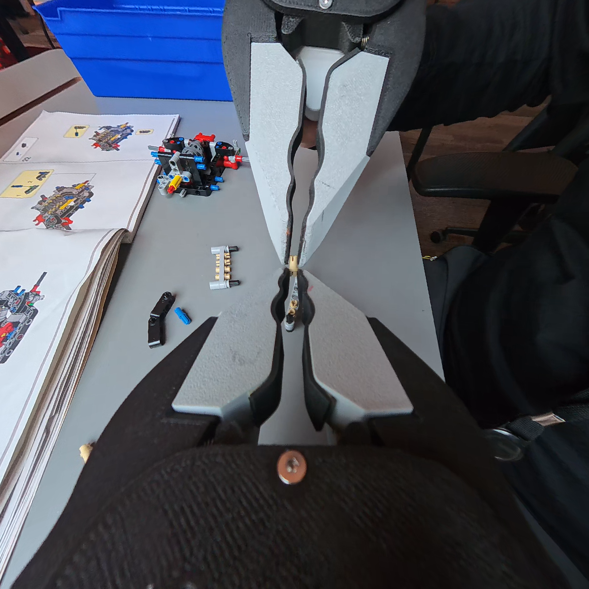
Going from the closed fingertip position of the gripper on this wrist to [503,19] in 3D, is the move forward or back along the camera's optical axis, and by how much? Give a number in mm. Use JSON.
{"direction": "forward", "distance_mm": 55}

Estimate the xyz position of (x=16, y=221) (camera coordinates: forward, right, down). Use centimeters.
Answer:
(24.3, -27.4, -7.2)

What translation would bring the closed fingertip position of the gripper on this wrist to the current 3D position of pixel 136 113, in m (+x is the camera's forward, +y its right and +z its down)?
(0.239, -0.251, -0.271)

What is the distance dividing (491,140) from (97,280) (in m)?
2.43

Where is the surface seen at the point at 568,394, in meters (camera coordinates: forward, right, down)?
(0.168, 0.186, 0.068)

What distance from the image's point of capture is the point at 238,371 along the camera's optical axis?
0.07 meters

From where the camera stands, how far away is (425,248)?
1.20 metres

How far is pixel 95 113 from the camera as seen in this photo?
38.8 cm

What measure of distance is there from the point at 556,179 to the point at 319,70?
39.9cm

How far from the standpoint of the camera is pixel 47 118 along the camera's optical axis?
358 millimetres

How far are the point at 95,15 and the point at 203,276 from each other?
424mm

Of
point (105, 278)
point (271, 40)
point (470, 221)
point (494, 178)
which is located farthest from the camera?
point (470, 221)

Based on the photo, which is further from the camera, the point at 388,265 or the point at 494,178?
the point at 494,178

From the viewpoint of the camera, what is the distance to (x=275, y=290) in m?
0.11

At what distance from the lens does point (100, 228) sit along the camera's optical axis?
0.24 m

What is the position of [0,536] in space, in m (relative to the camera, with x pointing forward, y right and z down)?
(0.123, -0.147, 0.121)

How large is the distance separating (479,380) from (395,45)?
0.866 feet

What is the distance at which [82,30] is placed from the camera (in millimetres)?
349

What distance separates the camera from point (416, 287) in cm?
21.6

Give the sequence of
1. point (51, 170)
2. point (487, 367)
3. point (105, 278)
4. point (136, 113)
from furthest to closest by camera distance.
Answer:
1. point (136, 113)
2. point (51, 170)
3. point (487, 367)
4. point (105, 278)

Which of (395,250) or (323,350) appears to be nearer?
(323,350)

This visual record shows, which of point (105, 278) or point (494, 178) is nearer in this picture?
point (105, 278)

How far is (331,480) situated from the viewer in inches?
1.89

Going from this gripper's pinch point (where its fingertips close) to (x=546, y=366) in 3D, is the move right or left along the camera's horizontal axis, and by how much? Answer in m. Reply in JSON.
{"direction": "right", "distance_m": 0.184}

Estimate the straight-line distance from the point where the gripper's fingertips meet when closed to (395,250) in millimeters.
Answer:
136

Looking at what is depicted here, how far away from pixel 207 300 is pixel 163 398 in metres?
0.14

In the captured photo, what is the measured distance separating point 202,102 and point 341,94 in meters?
0.42
